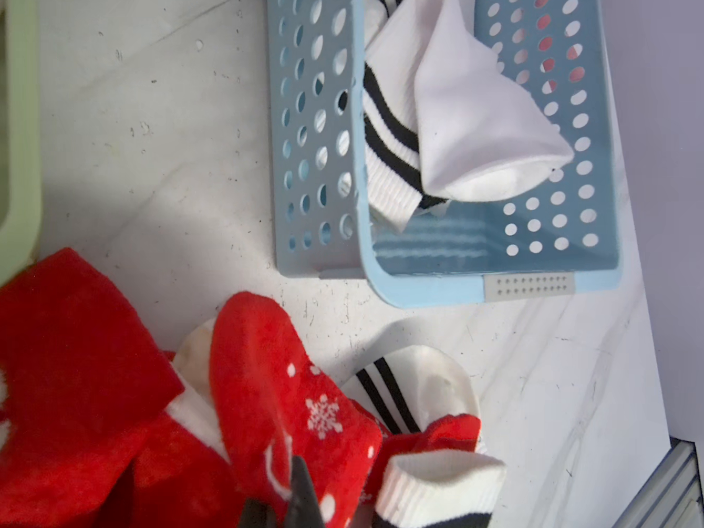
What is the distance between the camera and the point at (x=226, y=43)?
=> 18.6 cm.
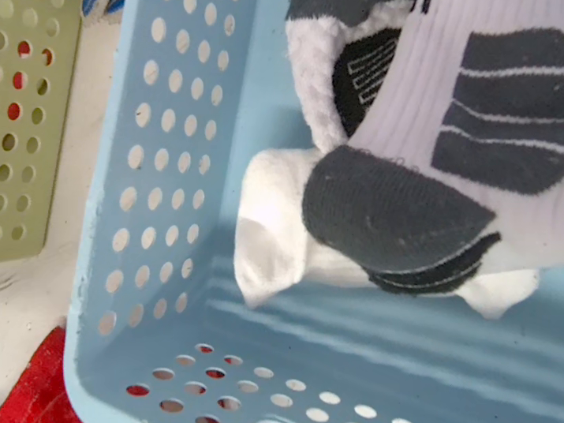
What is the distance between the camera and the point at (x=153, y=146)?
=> 20.3 cm.
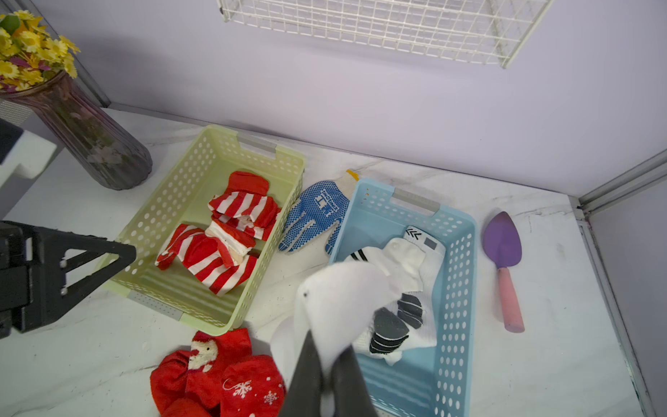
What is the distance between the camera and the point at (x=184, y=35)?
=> 42.4 cm.
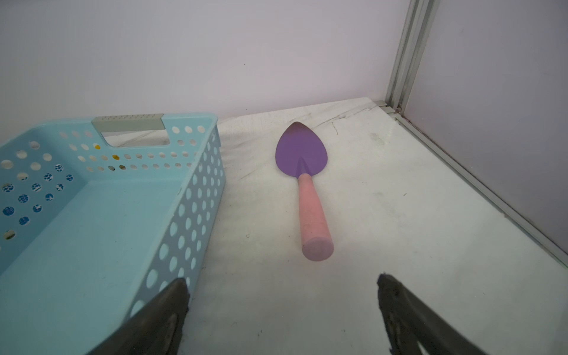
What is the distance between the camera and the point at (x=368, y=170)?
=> 25.9 cm.
